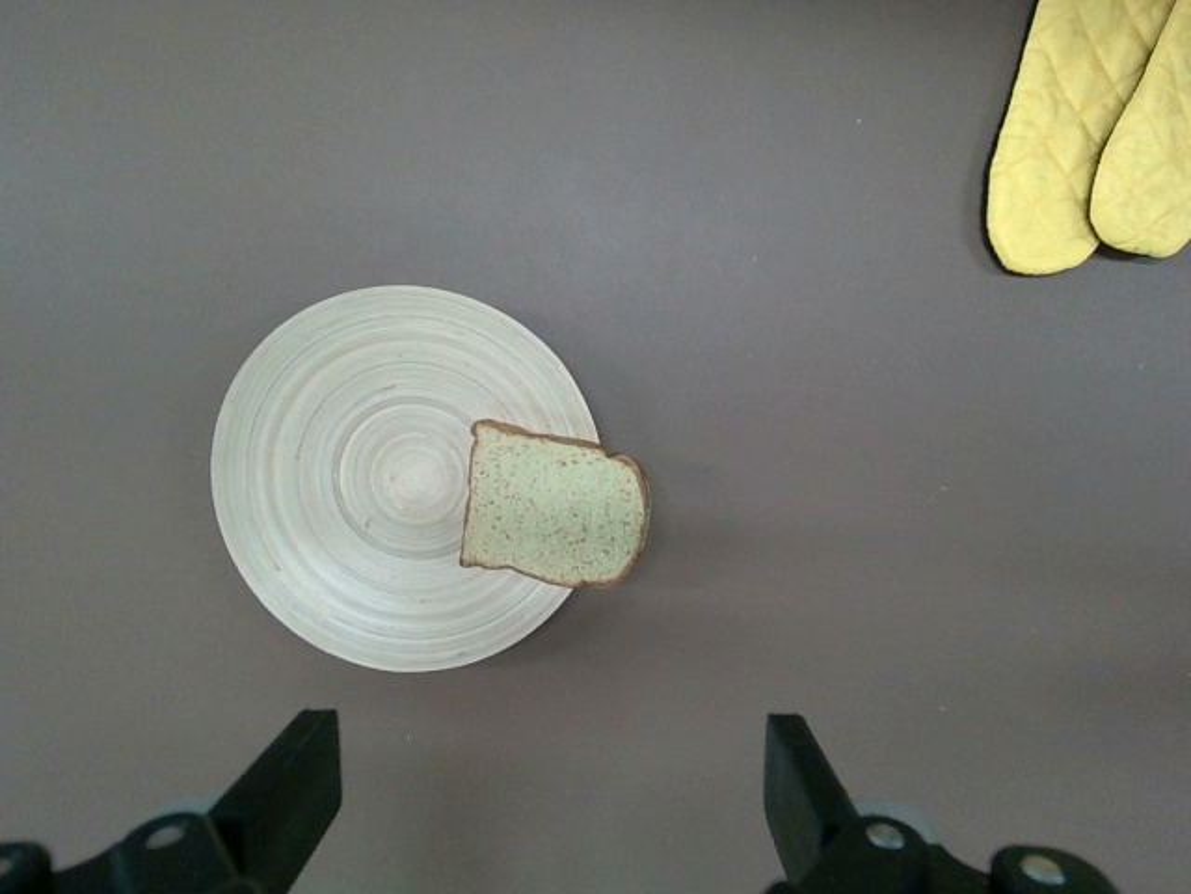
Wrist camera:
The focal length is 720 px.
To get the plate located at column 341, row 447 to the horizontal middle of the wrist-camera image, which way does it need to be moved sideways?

right

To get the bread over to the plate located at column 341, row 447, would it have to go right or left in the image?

left

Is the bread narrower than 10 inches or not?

yep

